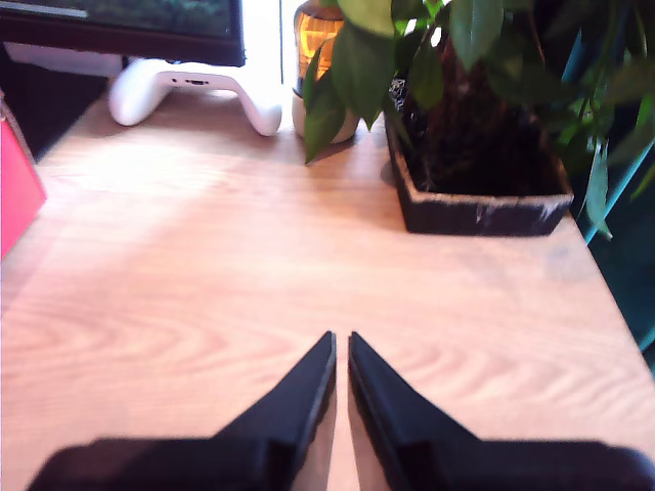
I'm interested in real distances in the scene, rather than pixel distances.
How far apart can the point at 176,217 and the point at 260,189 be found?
0.231ft

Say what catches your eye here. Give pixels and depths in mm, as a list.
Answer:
- white game controller [145, 90]: 425 mm
- amber bottle [319, 42]: 355 mm
- potted plant [481, 153]: 394 mm

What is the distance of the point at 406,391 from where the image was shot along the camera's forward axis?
0.095 meters

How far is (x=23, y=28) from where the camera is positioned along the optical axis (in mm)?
297

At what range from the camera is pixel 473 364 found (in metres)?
0.284

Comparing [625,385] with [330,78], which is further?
[330,78]

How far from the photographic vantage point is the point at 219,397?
0.261 m

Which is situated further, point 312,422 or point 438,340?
point 438,340

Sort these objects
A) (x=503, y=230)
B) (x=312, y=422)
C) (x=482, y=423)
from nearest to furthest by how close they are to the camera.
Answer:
(x=312, y=422) → (x=482, y=423) → (x=503, y=230)

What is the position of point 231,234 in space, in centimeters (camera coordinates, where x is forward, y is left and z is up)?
(34.8, 7.6, 0.8)

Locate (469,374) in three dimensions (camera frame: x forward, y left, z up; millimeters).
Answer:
(278, -81, -77)

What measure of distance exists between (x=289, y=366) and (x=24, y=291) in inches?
7.13

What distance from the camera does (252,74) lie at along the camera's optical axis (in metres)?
0.423

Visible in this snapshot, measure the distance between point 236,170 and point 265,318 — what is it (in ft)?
0.513

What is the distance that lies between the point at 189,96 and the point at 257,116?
10.4 cm

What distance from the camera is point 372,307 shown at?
309mm

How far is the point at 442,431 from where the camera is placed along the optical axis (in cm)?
8.0

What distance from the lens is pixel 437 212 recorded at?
1.100 feet
